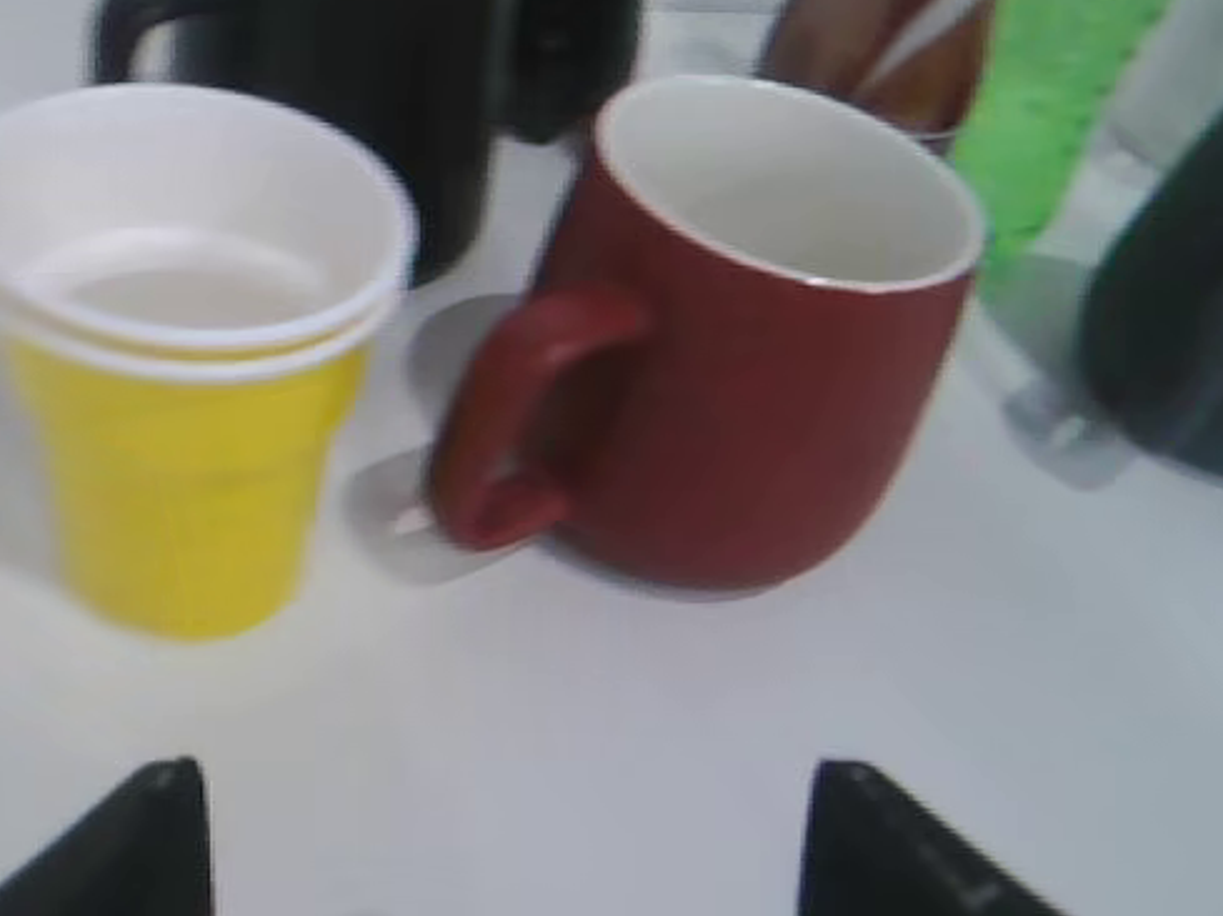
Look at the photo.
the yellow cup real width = 0.064 m
